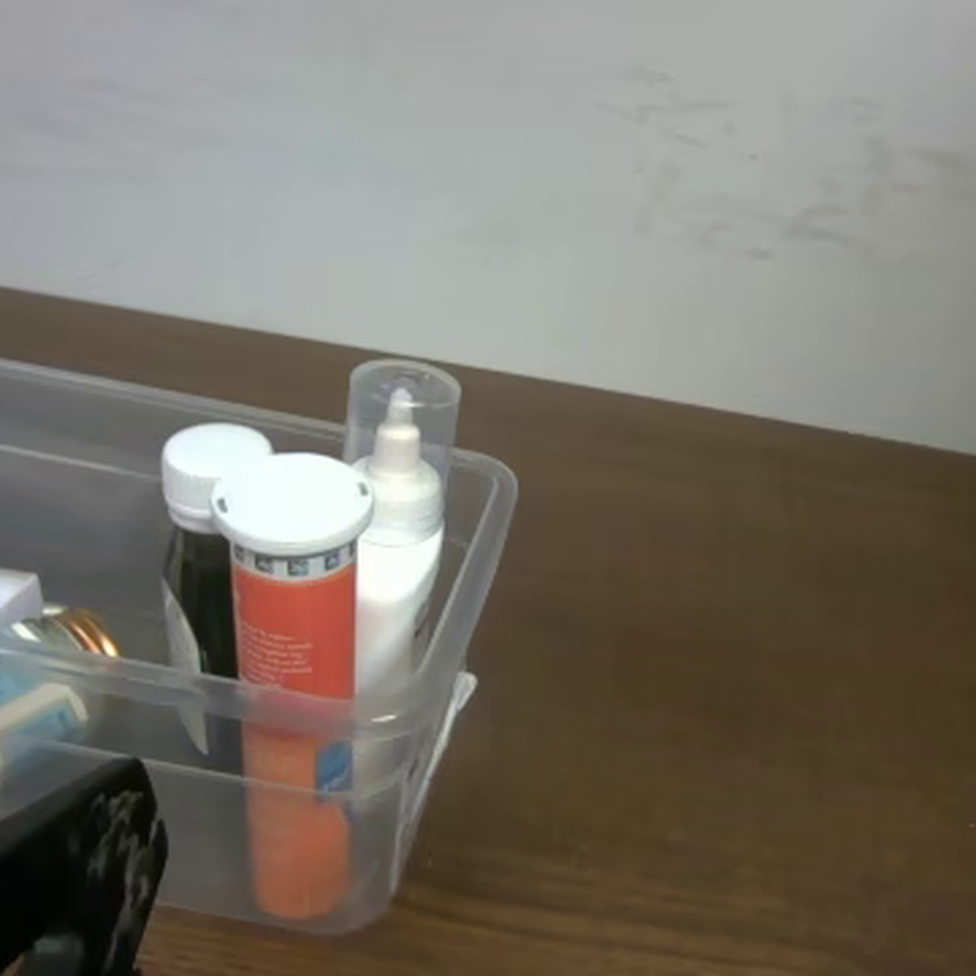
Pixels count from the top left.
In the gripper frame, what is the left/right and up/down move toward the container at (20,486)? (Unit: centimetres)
Go 21.1 cm to the left and 6.5 cm down.
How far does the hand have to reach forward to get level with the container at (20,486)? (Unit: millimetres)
224 mm.
